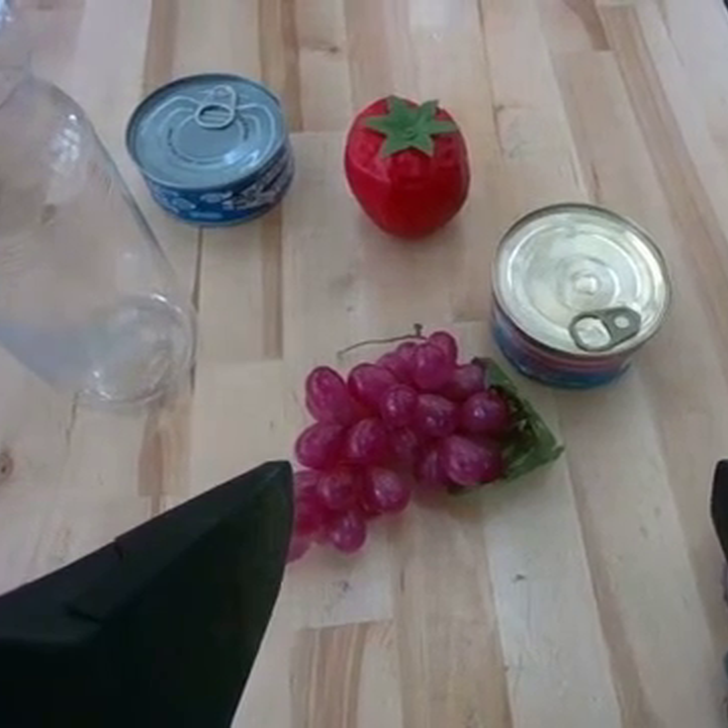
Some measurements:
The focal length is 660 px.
Q1. In the camera view, does sliding the red strawberry-like fruit seen at (x=405, y=152) toward the tin can seen at (x=579, y=269) mean moving it left or right?
A1. Right

Q2. Measured horizontally, which is nearer the right border of the photo: the red strawberry-like fruit seen at (x=405, y=152) or the small blue-banded can seen at (x=207, y=124)?
A2. The red strawberry-like fruit

Q3. If someone wants the gripper to touch the small blue-banded can seen at (x=207, y=124), which way, left or right, should they move it in the camera's view?
A3. Left

Q4. If you counted objects on each side of the photo's vertical midline, which side's count, left or right, would include the tin can seen at (x=579, y=269)?
A4. Right

